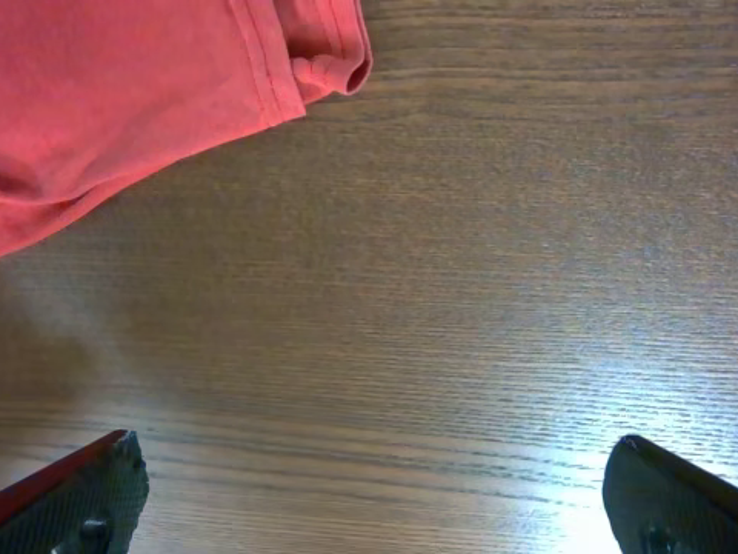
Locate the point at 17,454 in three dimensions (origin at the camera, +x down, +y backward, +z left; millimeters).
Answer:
(90, -253, 178)

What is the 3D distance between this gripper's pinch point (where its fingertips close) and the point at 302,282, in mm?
127

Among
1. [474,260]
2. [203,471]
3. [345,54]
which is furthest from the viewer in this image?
[203,471]

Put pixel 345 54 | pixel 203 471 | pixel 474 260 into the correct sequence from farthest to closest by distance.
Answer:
1. pixel 203 471
2. pixel 474 260
3. pixel 345 54

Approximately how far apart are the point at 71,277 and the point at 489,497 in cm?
21.5

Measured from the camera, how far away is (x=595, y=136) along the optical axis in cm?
18.7

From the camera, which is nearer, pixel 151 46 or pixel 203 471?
pixel 151 46

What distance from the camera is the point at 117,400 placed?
23.8 cm

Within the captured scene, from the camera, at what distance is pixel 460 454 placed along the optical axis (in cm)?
22.4

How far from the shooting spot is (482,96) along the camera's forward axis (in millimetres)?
188

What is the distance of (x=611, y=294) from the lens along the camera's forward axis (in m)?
0.200

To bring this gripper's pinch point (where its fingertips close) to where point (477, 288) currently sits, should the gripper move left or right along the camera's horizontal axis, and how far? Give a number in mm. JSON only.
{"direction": "right", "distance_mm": 44}

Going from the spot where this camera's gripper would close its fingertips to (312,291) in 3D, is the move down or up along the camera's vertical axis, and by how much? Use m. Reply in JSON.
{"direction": "up", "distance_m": 0.028}

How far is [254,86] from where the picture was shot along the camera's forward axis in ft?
0.604

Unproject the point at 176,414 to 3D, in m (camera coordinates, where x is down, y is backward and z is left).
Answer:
(0.065, -0.237, 0.091)

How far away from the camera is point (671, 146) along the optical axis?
185mm

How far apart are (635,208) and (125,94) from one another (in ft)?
0.669

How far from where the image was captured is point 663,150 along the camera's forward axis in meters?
0.185

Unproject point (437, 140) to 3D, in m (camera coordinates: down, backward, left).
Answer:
(-0.053, -0.194, -0.027)

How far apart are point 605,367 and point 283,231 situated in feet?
0.479

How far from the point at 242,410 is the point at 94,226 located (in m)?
0.105

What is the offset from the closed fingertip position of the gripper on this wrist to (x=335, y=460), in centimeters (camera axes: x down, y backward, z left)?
(5.1, -13.8, 1.6)

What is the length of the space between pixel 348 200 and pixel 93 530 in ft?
0.484

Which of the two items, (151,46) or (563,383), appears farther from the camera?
(563,383)

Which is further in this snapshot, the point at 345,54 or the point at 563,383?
the point at 563,383

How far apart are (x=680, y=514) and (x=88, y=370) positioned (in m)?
0.242

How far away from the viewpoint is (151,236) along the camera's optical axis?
8.54 inches
